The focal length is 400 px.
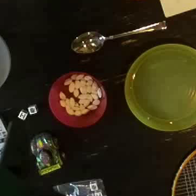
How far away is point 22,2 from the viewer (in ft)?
2.692

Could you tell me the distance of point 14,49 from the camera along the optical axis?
0.852 m

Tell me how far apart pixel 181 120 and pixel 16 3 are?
1.397 ft

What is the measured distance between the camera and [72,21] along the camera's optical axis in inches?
32.47

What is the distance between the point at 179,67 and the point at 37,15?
1.033 feet

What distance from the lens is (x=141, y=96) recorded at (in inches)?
33.89

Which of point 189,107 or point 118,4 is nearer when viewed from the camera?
point 118,4

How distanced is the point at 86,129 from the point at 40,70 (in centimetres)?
16.9

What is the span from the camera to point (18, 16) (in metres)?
0.830

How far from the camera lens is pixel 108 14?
816 mm

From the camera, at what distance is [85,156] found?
2.995 feet

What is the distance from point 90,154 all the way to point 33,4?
1.163 ft

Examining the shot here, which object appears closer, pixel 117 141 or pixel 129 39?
pixel 129 39

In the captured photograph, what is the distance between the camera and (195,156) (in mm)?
869

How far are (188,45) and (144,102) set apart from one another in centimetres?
14.7

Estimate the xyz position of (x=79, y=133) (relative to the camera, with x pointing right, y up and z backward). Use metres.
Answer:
(-0.042, -0.080, -0.898)

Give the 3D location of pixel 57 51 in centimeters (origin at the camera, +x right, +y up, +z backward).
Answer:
(-8.6, 10.0, -84.6)

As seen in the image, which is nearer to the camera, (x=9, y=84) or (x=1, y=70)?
(x=1, y=70)

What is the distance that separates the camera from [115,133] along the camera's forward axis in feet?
2.923

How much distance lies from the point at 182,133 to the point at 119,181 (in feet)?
0.586

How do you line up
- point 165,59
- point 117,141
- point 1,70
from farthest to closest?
1. point 117,141
2. point 165,59
3. point 1,70

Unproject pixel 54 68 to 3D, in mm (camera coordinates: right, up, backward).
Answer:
(-96, 64, -857)

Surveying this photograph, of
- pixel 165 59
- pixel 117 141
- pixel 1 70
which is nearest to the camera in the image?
pixel 1 70
